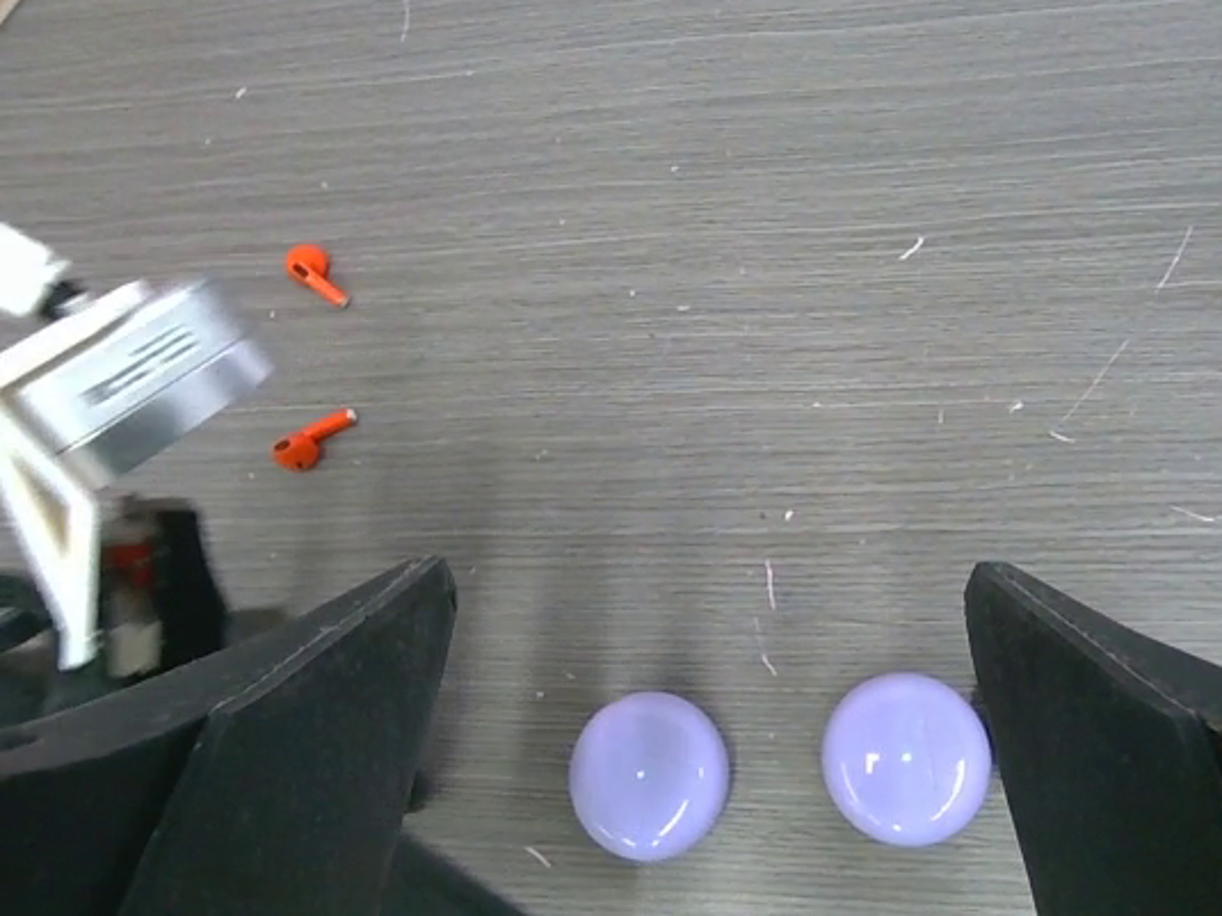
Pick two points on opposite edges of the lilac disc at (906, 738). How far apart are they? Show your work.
True span ≈ 4.8 cm
Edges: (906, 675), (906, 846)
Apparent span = 846 - 675 = 171 px
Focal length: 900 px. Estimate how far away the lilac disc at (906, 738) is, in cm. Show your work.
Distance = focal length × true span / apparent span = 900 × 4.8 / 171 = 25.3 cm
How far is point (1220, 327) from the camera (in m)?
0.307
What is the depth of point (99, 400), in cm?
15.7
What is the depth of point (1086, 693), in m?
0.102
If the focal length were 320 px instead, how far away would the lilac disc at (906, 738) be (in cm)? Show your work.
Distance = focal length × true span / apparent span = 320 × 4.8 / 171 = 9.0 cm
